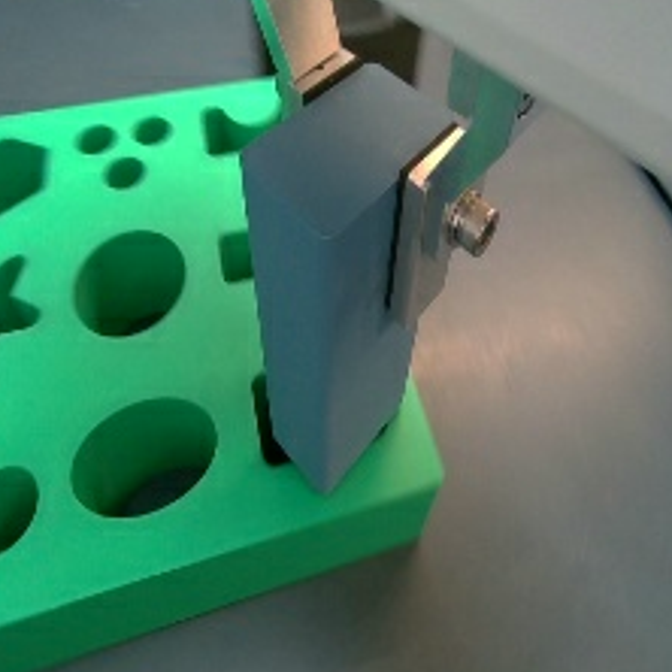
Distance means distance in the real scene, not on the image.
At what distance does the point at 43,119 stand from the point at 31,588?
8.55 inches

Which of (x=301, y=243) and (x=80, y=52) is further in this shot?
(x=80, y=52)

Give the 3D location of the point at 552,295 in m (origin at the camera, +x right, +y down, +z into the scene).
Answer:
(0.140, -0.020, 0.306)

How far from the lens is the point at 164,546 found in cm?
17.1

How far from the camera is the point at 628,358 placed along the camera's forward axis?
285 millimetres

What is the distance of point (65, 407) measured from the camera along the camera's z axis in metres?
0.195

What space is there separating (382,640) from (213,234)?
0.551 feet

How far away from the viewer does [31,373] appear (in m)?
0.201

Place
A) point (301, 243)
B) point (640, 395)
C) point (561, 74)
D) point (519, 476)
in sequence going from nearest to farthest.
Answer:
point (561, 74) → point (301, 243) → point (519, 476) → point (640, 395)

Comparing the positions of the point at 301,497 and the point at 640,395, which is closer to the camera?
the point at 301,497

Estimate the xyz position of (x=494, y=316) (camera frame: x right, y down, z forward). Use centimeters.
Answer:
(9.9, -0.9, 29.6)

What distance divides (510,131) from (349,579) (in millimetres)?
169

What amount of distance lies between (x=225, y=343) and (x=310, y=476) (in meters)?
0.068

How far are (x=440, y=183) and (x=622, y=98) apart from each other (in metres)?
0.053

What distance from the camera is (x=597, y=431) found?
0.261m

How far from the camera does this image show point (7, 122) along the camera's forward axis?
0.923 feet

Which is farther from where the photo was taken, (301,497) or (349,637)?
(349,637)

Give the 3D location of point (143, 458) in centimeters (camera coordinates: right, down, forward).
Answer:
(-9.0, 4.3, 22.0)

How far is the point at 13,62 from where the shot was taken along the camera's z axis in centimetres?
39.9

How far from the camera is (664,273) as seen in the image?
321 mm

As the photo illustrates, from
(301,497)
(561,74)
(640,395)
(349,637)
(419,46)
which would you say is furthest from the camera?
(419,46)

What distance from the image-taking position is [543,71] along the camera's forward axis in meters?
0.063

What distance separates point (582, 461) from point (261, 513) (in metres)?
0.176
